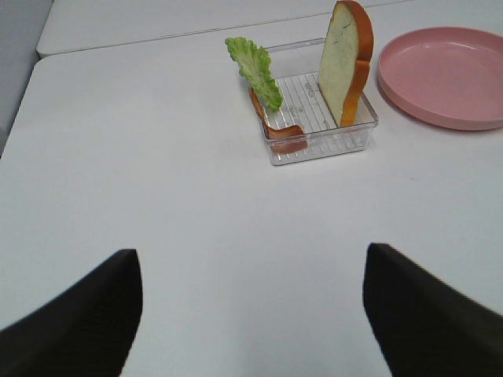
(1) Lateral offset, tool tip to the lettuce (cm)?
Solution: 1.4 cm to the right
(2) Do the fingers need to come up or go down in the wrist cam's view to aim at the lettuce?
Solution: up
(3) Please estimate how far the lettuce lies ahead of the gripper tips along its pointing axis. Answer in cm.
Solution: 44.3 cm
